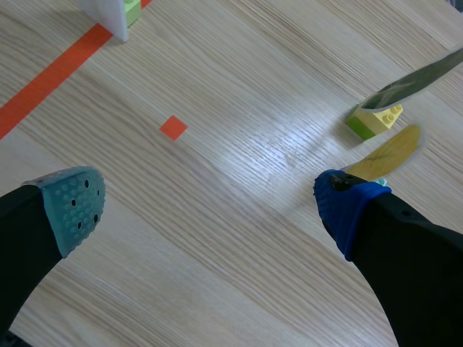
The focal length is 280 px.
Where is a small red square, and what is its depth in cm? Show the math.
Pixel: (172, 128)
Edge pixels: (166, 135), (180, 120)
Span in pixels = sqrt((180 - 166)^2 + (135 - 120)^2) = 21 px
True span ≈ 2.1 cm
Depth = focal length * true span / span in pixels = 280 * 2.1 / 21 = 28.0 cm
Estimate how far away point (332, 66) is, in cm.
35.3
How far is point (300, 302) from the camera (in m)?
0.281
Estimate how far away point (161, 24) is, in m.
0.306
